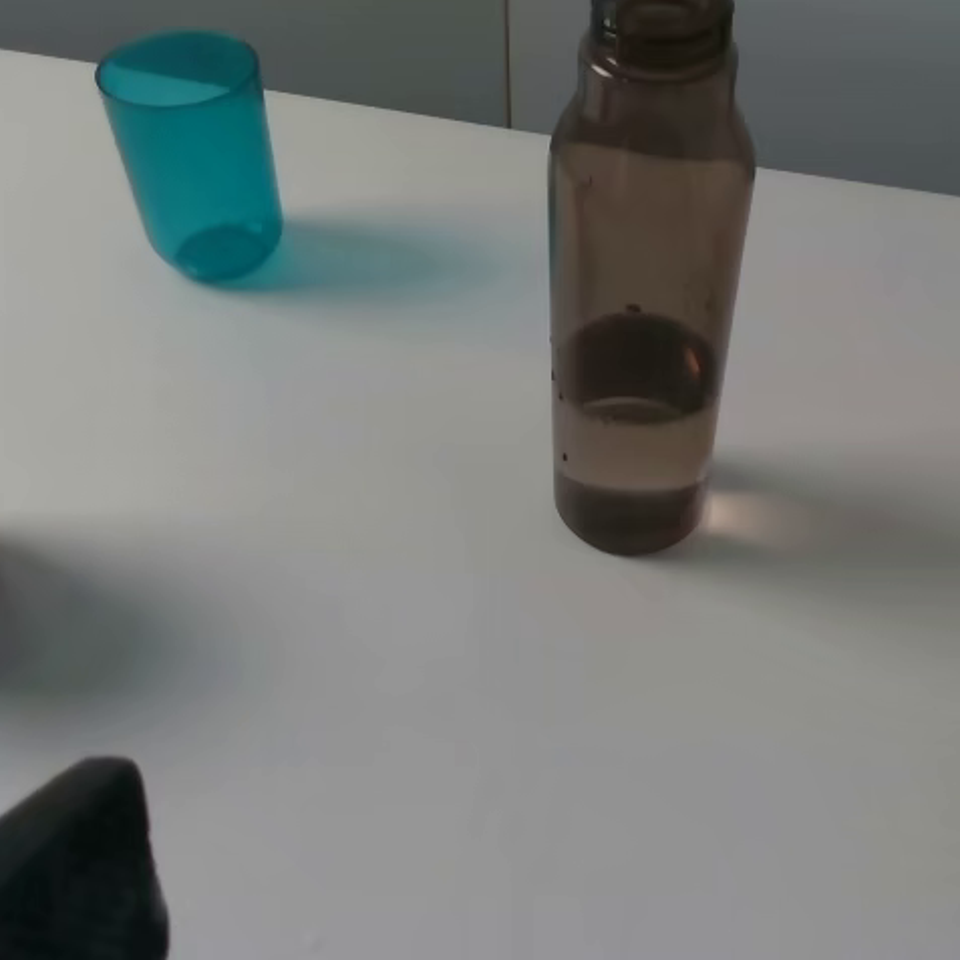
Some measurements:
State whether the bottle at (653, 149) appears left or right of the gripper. Right
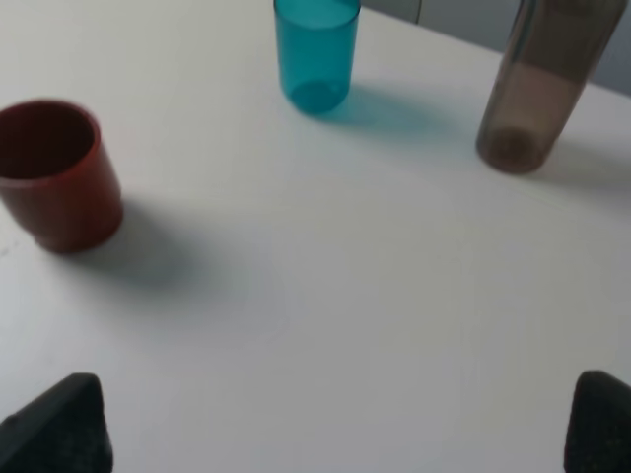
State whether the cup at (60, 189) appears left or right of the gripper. Left
